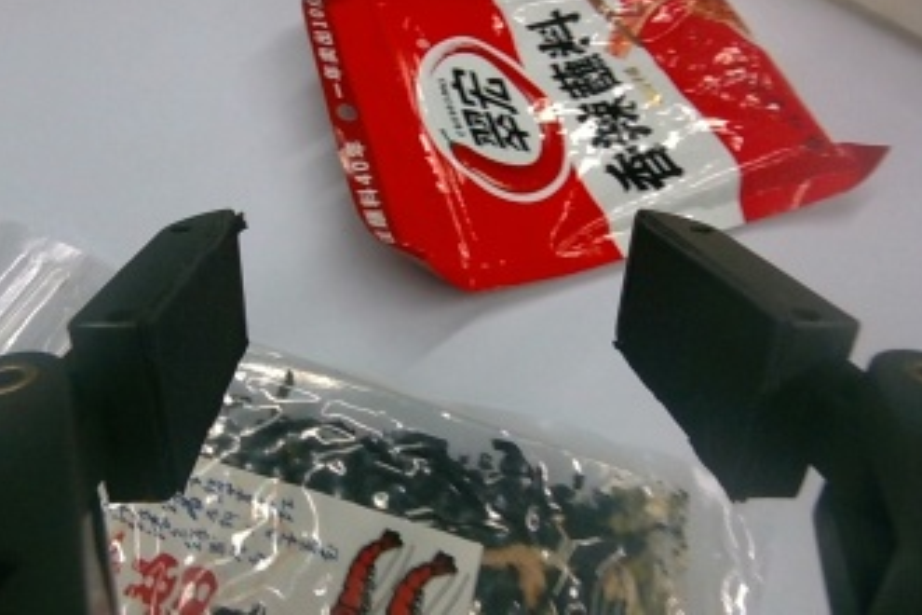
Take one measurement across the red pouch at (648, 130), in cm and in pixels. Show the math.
True size ≈ 20.1 cm
Edges: (334, 126), (823, 133)
Size in pixels = √((823 - 334)² + (133 - 126)²) = 489 px
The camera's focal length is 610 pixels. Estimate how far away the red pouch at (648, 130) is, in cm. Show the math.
Distance = focal length · true size / size in pixels = 610 · 20.1 / 489 = 25.1 cm
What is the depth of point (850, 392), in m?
0.071
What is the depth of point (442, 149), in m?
0.241
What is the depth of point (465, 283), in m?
0.212
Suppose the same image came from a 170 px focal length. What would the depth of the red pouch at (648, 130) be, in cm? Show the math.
Distance = focal length · true size / size in pixels = 170 · 20.1 / 489 = 7.0 cm
